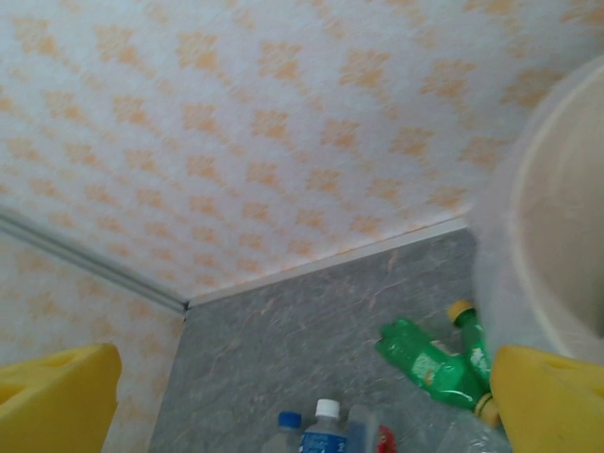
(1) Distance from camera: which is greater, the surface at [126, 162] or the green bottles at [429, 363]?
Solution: The surface at [126, 162].
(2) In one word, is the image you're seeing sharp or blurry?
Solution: Blurry
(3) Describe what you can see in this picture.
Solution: Between my two yellow gripper fingers, several plastic bottles, some green and some clear or blue, lie on a grey surface near a white container and a wall with an orange floral pattern.
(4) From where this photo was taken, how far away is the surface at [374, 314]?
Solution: The surface at [374, 314] sits about 57.1 cm away.
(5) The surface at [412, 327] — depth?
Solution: 47.3 cm, roughly.
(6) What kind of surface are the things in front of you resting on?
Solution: They are resting on a grey, mottled surface next to a patterned wall.
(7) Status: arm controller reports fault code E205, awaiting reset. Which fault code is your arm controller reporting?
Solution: My arm controller is reporting fault code E205.
